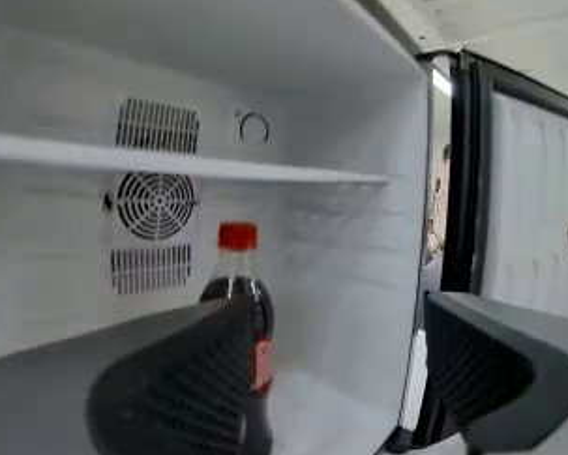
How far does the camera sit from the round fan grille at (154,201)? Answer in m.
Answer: ~0.284 m.
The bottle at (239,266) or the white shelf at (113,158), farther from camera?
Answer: The bottle.
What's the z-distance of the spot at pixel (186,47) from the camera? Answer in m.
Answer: ~0.218 m.
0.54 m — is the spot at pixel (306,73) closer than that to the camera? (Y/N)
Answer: Y.
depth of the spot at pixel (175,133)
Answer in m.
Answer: ~0.292 m.
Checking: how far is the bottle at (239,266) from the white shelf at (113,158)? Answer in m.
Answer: ~0.127 m.
